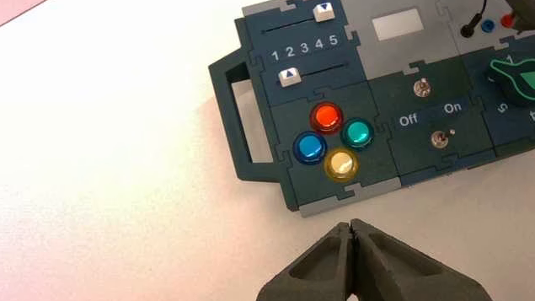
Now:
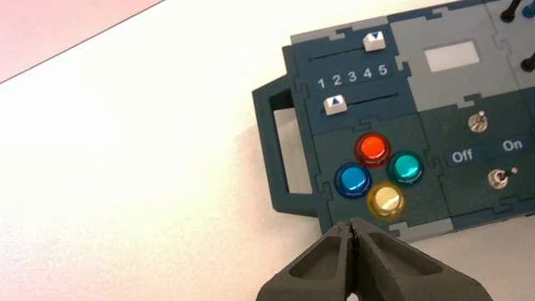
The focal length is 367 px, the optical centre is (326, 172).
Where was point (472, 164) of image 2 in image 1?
[417, 127]
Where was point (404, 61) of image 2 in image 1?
[353, 31]
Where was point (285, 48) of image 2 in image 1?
[237, 21]
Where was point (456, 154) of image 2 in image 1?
[402, 119]
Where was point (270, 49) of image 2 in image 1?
[222, 17]
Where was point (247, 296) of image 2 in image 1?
[220, 261]
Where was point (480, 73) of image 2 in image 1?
[424, 40]
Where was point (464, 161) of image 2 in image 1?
[410, 124]
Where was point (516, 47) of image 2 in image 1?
[456, 14]
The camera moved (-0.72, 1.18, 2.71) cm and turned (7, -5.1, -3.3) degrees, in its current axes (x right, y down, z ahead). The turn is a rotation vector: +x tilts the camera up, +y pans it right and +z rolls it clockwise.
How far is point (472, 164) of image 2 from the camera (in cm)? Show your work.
Same point in image 1: (417, 127)
Lens distortion: small
Without the rotation = (417, 127) rotated by (-7, 5.1, 3.3) degrees = (453, 178)
Disparity in x = 453 - 472 = -19 px
Pixels from centre = 453 - 326 = 127 px
Depth = (focal length * move right - pixels from centre * move ahead) / disparity = (367 * (-0.72) - 127 * 2.71) / (-19) = (-264.24 - 344.17) / (-19) = -608.41 / (-19) = 32.0 cm
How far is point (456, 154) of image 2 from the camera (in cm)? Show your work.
Same point in image 1: (402, 119)
Lens distortion: small
Without the rotation = (402, 119) rotated by (-7, 5.1, 3.3) degrees = (438, 169)
Disparity in x = 438 - 456 = -18 px
Pixels from centre = 438 - 326 = 112 px
Depth = (focal length * move right - pixels from centre * move ahead) / disparity = (367 * (-0.72) - 112 * 2.71) / (-18) = (-264.24 - 303.52) / (-18) = -567.76 / (-18) = 31.5 cm
